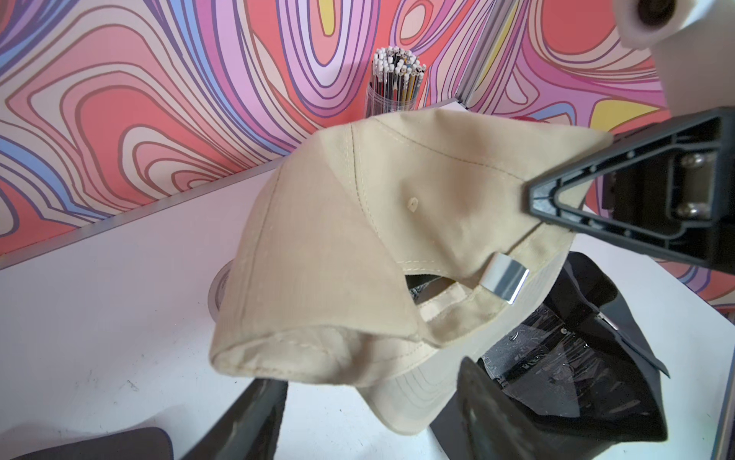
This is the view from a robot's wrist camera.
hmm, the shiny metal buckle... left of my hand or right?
For the shiny metal buckle, it's right.
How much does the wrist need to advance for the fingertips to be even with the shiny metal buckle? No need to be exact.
5 centimeters ahead.
